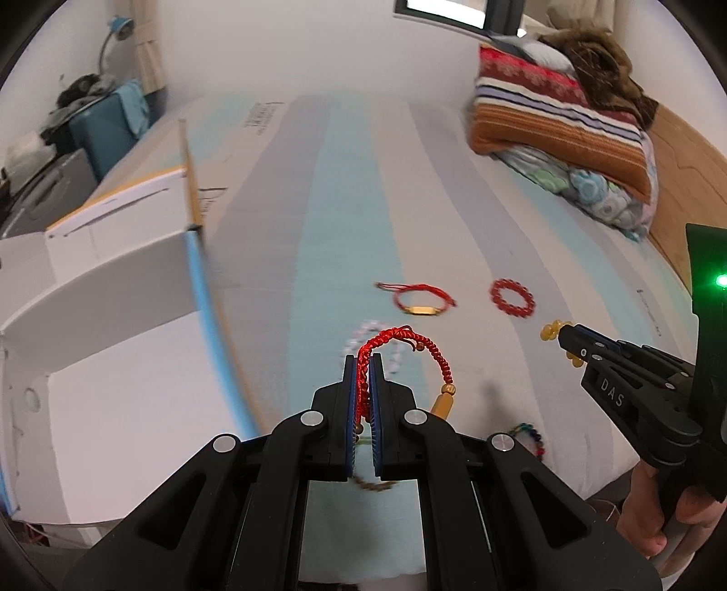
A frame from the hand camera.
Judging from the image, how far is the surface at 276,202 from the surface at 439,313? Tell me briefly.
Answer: Roughly 0.34 meters.
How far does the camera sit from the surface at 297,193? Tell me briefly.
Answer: Depth: 0.50 meters.
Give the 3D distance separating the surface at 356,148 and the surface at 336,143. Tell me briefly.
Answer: Roughly 0.06 meters.
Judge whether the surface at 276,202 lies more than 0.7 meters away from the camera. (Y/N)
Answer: N
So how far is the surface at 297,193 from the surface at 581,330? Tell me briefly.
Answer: approx 0.50 meters
